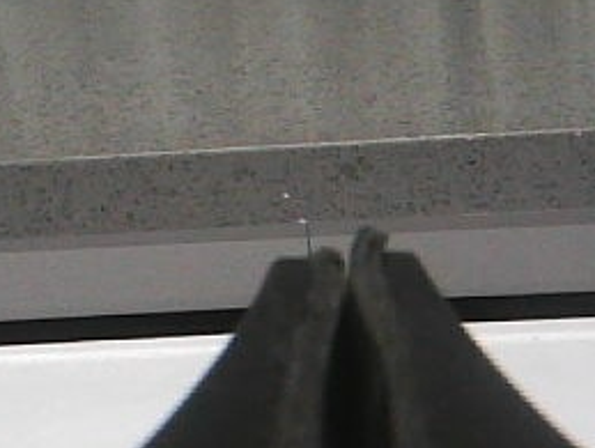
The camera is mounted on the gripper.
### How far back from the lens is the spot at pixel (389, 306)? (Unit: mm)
Somewhere near 109 mm.

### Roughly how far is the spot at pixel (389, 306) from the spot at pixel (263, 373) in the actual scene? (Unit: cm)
Looks like 1.7 cm.

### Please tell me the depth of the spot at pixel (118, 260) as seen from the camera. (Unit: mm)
Its depth is about 563 mm.

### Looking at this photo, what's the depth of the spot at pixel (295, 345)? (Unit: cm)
The camera is 10.2 cm from the spot at pixel (295, 345).

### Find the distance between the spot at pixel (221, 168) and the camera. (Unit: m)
Close to 0.529 m.

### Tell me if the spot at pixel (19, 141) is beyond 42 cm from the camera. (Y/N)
Y

